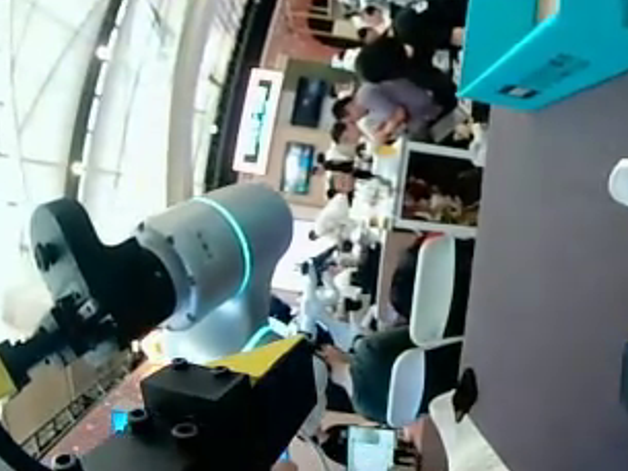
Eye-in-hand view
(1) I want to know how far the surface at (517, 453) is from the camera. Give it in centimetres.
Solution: 60.7 centimetres or so.
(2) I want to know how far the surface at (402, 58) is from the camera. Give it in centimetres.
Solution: 188.7 centimetres or so.
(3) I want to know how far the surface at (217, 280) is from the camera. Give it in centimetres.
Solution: 35.5 centimetres or so.
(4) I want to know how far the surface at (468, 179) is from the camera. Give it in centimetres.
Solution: 281.1 centimetres or so.
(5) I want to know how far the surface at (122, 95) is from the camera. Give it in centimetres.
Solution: 565.5 centimetres or so.
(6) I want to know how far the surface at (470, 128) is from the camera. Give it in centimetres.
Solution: 255.6 centimetres or so.
